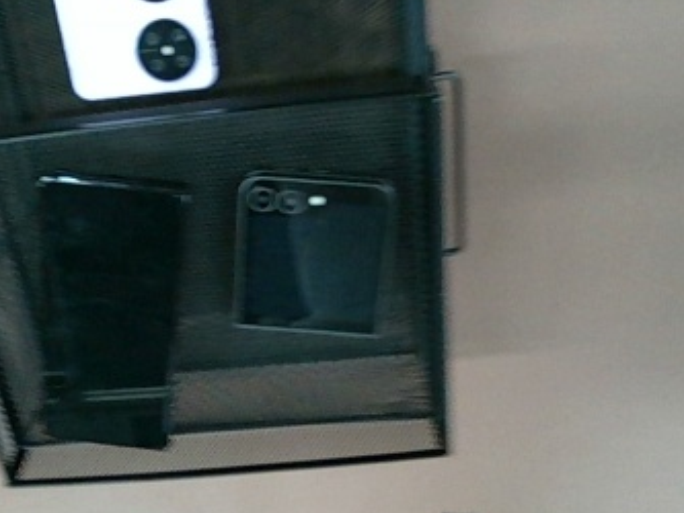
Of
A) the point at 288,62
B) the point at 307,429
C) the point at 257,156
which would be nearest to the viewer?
the point at 257,156

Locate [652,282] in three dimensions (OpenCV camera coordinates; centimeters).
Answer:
(21.2, 1.8, 56.8)

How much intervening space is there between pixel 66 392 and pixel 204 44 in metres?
0.20

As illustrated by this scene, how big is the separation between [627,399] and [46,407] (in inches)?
16.44

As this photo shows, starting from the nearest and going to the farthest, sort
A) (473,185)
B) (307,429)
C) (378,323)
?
(378,323) → (307,429) → (473,185)

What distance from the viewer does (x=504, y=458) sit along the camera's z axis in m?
0.64

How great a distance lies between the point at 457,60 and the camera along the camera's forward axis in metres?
0.49

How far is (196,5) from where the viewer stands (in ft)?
1.26

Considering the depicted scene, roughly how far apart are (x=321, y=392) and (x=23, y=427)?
0.18m

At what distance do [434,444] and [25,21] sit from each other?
34.2 cm

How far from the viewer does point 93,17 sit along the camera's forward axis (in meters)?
0.38

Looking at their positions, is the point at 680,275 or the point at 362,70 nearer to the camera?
the point at 362,70

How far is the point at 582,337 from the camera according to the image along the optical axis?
58.7cm

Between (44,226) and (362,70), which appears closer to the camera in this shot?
(44,226)

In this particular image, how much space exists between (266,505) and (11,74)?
0.39m

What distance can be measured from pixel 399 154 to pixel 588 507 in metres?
0.41

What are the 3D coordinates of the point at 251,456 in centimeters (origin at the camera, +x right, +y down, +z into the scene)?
(-5.0, 10.9, 43.2)

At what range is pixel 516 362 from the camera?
0.59 m

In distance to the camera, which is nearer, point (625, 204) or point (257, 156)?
point (257, 156)

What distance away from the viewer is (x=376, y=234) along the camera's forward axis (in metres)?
0.38

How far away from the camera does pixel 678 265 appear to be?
0.56 metres

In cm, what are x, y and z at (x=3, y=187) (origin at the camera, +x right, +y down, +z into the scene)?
(-19.9, -4.0, 44.8)

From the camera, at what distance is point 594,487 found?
654 mm
